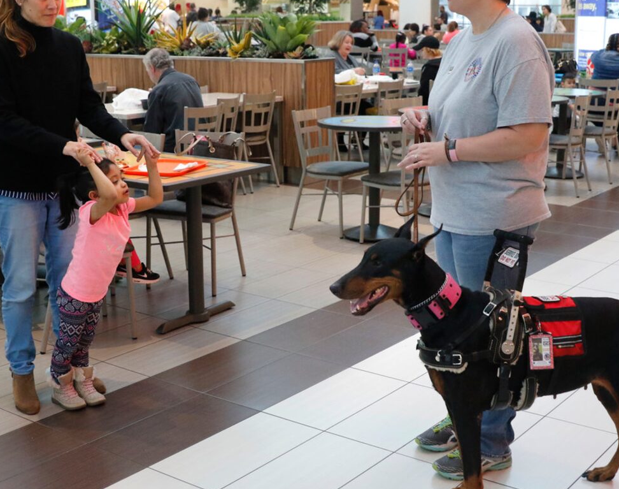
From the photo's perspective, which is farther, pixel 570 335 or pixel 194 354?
pixel 194 354

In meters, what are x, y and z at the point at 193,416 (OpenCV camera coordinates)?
(-0.45, 0.67, 3.35)

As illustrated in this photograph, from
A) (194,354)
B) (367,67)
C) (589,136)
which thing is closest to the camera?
(194,354)

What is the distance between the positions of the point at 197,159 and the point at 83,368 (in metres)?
1.50

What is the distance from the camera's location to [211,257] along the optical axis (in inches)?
197

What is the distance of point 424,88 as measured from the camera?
8.38 meters

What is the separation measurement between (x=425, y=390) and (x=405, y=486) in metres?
0.80

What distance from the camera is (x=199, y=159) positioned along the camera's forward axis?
460cm

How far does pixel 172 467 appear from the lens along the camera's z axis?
116 inches

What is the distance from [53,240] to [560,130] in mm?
6286

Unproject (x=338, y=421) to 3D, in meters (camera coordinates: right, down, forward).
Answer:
(0.11, 0.68, 3.27)

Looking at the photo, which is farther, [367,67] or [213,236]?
[367,67]

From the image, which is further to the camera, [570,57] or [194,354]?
[570,57]

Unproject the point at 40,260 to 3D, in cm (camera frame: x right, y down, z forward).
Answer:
(-168, 10, 539)

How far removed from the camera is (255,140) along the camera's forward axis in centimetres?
771

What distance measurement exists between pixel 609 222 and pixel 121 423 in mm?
4519

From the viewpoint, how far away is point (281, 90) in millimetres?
8016

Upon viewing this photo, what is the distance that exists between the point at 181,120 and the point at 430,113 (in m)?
4.06

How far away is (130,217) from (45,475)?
216 cm

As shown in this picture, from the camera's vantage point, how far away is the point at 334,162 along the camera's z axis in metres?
6.26

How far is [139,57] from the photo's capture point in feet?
29.9

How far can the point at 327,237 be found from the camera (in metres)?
6.12

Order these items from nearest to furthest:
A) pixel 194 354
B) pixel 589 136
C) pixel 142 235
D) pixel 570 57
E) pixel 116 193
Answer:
pixel 116 193 → pixel 194 354 → pixel 142 235 → pixel 589 136 → pixel 570 57
